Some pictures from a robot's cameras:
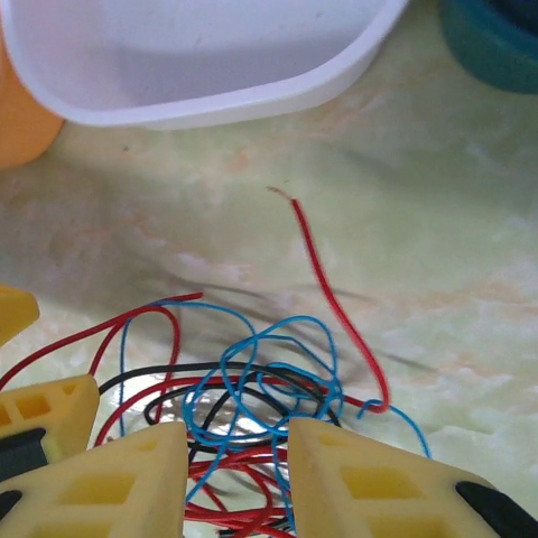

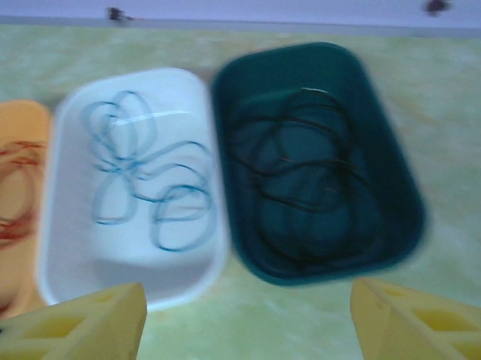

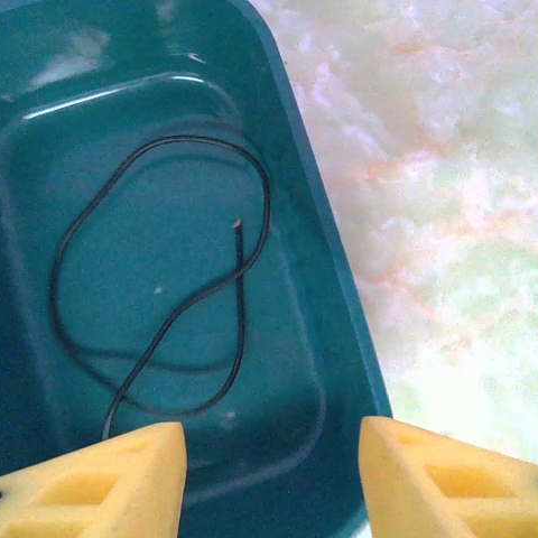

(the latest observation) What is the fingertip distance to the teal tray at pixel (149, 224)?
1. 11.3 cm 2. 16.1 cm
2. 16.1 cm
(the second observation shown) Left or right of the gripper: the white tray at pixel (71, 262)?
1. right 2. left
2. left
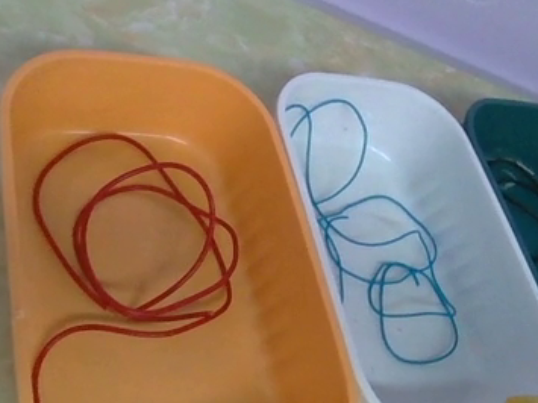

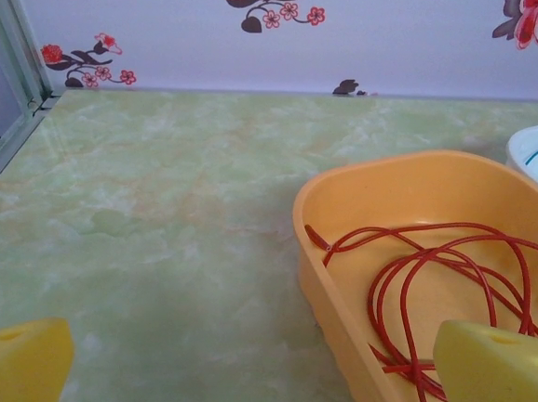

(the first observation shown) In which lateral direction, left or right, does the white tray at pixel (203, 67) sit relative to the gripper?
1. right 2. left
2. left
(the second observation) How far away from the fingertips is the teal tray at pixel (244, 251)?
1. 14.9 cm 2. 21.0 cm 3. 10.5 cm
1. 14.9 cm
